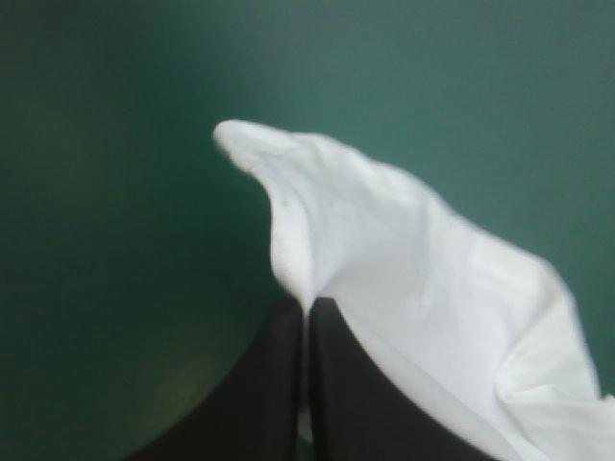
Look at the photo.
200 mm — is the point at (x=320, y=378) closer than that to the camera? Yes
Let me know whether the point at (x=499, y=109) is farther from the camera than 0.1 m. Yes
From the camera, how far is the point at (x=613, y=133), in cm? The point at (x=613, y=133) sits about 27 cm away.
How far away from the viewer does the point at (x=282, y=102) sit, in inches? I'd estimate 11 in.
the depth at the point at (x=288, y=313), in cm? Around 10 cm.
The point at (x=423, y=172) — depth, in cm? About 28 cm from the camera.
